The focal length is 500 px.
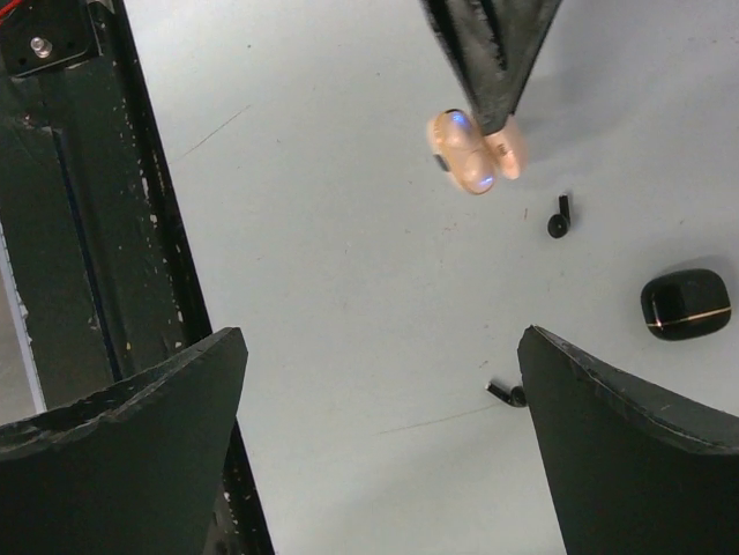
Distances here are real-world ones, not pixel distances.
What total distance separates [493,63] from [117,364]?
330 mm

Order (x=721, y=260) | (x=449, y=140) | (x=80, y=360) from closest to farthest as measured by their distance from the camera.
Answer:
(x=449, y=140), (x=721, y=260), (x=80, y=360)

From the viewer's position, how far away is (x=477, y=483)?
0.348 metres

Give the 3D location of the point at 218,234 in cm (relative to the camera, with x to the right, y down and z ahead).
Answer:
(-11.2, -3.2, 37.3)

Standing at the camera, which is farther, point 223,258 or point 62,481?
point 223,258

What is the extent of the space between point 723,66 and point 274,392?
395mm

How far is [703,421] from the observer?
2.99 inches

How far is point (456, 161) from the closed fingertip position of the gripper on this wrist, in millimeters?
166

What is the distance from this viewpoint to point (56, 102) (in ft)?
1.264

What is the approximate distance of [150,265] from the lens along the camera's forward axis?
0.375 meters

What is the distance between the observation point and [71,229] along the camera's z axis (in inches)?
14.97

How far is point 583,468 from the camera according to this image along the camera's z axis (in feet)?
0.329

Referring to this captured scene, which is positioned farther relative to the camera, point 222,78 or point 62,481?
point 222,78

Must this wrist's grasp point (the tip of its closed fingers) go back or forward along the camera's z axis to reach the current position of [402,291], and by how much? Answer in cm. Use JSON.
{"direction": "forward", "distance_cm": 20.8}

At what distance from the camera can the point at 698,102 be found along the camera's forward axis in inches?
13.37

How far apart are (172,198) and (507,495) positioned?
0.327 metres

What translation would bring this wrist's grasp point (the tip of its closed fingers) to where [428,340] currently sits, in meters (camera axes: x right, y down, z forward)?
(0.039, 0.027, 0.205)

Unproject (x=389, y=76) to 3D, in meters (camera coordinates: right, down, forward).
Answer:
(0.015, -0.147, 0.363)

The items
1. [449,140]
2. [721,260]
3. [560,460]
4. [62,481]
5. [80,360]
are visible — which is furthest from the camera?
[80,360]

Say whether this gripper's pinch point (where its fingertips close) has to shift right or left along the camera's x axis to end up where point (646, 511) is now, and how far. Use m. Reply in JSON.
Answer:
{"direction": "right", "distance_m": 0.040}

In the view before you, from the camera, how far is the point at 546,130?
1.148ft

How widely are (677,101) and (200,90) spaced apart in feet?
1.138

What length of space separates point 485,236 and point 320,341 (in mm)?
141

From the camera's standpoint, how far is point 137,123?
38.3 cm

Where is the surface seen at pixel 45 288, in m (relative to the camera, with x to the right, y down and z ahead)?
(-0.245, 0.008, 0.381)

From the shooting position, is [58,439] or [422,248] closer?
[58,439]
